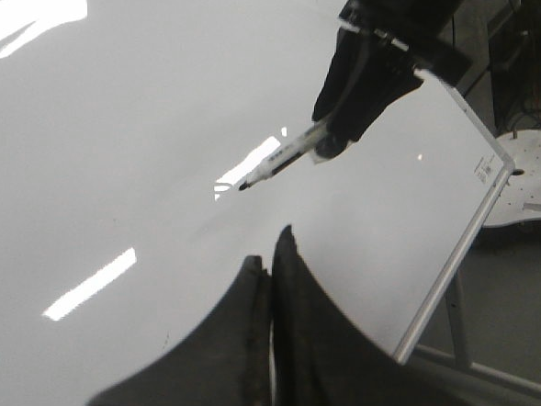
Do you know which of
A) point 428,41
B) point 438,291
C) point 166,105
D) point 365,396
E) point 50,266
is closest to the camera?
point 365,396

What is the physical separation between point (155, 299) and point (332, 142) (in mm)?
203

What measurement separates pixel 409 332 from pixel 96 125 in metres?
0.40

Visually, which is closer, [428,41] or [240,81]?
[428,41]

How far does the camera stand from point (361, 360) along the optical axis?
0.07 meters

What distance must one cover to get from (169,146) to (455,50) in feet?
0.93

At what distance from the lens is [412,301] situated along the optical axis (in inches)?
20.99

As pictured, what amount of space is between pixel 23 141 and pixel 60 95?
58mm

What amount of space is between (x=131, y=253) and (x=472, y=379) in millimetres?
1115

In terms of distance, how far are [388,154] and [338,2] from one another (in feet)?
0.80

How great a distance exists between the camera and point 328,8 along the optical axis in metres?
0.64

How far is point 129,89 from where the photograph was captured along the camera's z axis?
451 mm

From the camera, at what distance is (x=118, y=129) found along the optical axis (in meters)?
0.43

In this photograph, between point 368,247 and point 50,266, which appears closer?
point 50,266

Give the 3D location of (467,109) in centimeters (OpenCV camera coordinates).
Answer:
(31.9, -15.2, 72.7)

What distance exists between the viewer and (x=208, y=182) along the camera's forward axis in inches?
18.05

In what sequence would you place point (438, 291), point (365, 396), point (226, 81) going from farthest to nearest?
point (438, 291), point (226, 81), point (365, 396)

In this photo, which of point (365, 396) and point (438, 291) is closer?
point (365, 396)

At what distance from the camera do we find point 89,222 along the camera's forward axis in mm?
390

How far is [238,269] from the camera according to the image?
0.44 meters

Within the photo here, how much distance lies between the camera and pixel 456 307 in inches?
41.81

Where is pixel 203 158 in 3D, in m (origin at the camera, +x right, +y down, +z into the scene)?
(-0.069, -0.046, 0.465)

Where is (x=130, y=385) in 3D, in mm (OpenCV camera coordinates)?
(-19, 25, 63)
